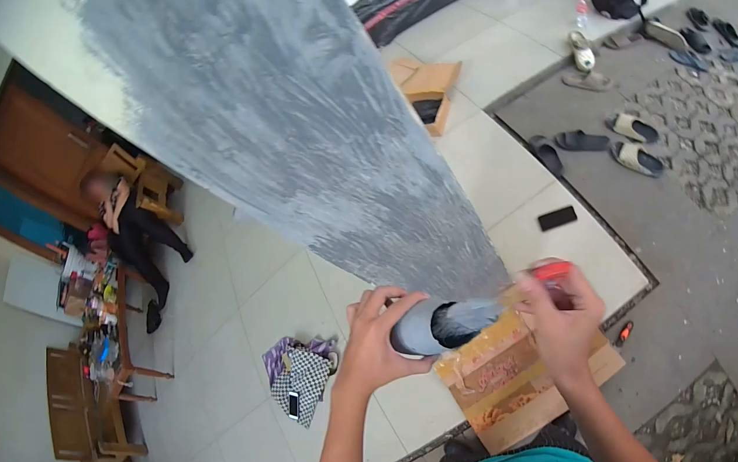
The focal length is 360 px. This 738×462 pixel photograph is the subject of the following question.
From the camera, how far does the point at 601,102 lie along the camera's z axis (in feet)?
4.597

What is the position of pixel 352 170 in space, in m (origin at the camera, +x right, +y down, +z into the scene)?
(-0.025, -0.084, 0.496)

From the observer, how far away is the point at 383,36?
2.311 meters

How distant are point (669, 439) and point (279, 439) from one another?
5.658ft

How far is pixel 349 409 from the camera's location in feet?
1.254

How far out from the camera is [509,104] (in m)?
1.660

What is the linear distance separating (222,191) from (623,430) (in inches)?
21.19

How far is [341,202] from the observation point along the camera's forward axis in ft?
1.743

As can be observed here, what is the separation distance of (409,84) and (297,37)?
167.2 cm

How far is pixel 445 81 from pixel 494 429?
1675mm

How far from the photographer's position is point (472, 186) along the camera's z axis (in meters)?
1.510

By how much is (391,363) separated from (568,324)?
8.27 inches

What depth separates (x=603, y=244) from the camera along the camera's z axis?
1175 millimetres

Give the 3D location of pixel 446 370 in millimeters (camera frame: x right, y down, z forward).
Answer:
(281, 526, 1259)

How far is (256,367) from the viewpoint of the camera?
173.3 centimetres

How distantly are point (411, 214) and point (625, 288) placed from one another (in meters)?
1.008

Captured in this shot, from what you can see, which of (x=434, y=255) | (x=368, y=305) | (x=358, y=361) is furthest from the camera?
(x=434, y=255)

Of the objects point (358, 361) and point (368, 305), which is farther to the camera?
point (368, 305)

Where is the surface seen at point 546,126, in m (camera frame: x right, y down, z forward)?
(0.802, -0.514, 1.489)

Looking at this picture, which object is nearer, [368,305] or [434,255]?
[368,305]

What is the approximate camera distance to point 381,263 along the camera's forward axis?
68.3cm

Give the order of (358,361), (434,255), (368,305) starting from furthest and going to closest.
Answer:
(434,255) → (368,305) → (358,361)
